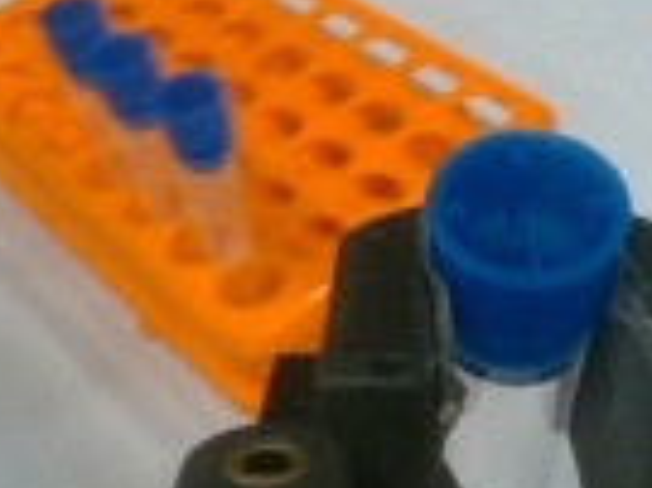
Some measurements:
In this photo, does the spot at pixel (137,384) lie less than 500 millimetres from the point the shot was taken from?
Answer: Yes
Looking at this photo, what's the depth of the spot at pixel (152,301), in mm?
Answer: Estimated at 310 millimetres.
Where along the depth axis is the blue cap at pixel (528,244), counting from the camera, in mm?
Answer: Depth: 89 millimetres.
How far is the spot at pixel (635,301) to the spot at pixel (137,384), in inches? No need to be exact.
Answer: Around 10 inches.
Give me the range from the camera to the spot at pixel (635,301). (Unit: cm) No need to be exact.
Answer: 8 centimetres, roughly.
